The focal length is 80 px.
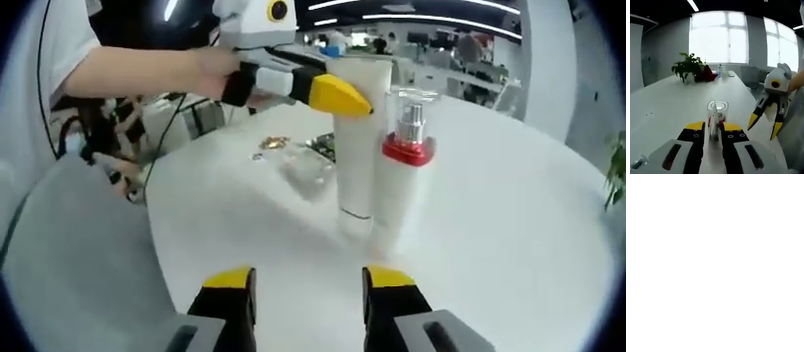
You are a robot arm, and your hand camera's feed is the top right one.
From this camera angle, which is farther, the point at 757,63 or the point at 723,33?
the point at 757,63

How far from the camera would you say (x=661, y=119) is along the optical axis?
0.951ft

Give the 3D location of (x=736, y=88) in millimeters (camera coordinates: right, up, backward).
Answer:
(174, -17, -707)

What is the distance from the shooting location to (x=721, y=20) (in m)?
1.827

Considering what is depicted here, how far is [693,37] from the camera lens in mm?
2036

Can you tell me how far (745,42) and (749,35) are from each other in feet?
0.858

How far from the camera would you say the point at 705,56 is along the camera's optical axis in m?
2.258

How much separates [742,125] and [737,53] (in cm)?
226.7

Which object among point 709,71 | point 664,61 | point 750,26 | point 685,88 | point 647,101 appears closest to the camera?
point 647,101

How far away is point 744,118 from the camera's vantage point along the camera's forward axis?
341 millimetres

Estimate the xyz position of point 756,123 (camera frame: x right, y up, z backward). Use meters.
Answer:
(0.176, -0.161, -0.297)

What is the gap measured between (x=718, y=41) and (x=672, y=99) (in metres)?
2.153

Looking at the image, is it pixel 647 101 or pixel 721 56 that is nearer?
pixel 647 101

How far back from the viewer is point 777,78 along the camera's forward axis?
0.162 m

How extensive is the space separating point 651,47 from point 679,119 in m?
3.315

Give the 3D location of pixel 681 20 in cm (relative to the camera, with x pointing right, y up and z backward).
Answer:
(-113.4, 221.4, -178.5)

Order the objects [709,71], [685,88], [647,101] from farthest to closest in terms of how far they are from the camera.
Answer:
[709,71], [685,88], [647,101]

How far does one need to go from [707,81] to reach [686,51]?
179.8 centimetres

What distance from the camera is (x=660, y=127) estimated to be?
24.7cm

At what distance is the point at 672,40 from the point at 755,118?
287.0 cm

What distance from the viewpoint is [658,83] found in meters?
0.880

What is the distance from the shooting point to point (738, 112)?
1.255ft

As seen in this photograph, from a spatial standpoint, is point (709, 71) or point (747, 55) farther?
point (747, 55)
